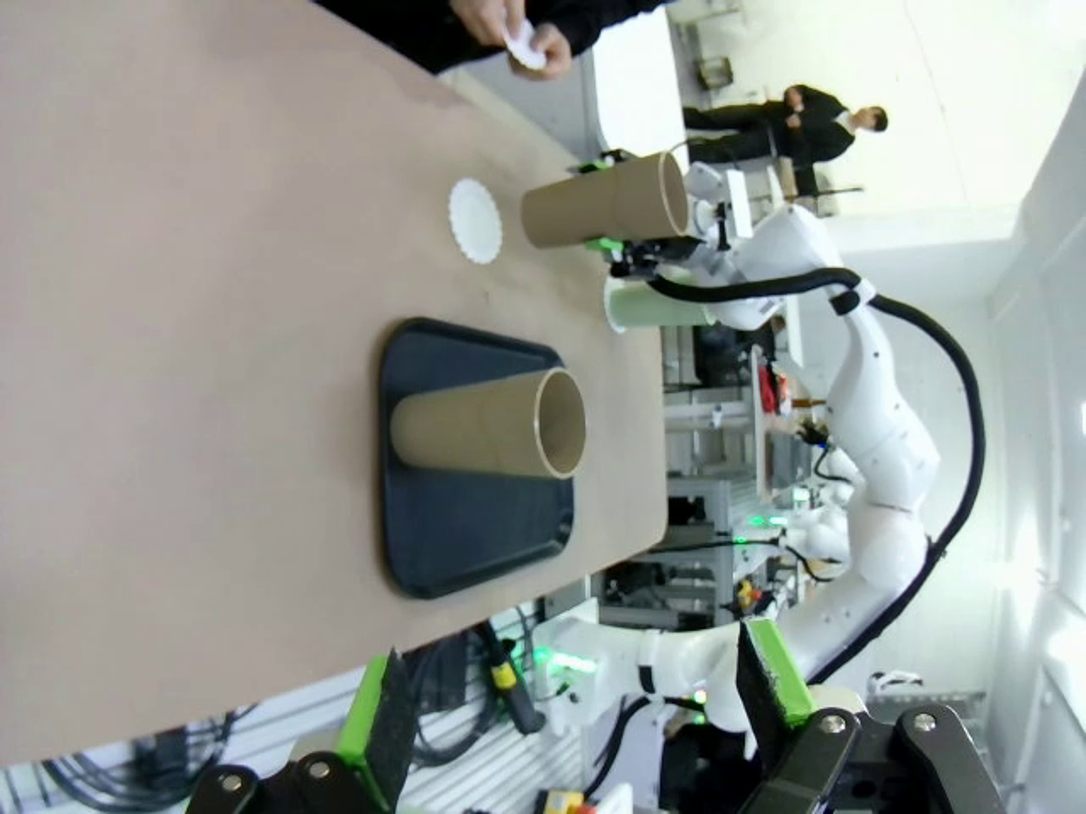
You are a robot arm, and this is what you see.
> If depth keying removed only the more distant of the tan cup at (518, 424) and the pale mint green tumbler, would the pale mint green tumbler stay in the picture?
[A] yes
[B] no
B
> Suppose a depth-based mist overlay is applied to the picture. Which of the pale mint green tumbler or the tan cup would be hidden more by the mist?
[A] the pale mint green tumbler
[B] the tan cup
A
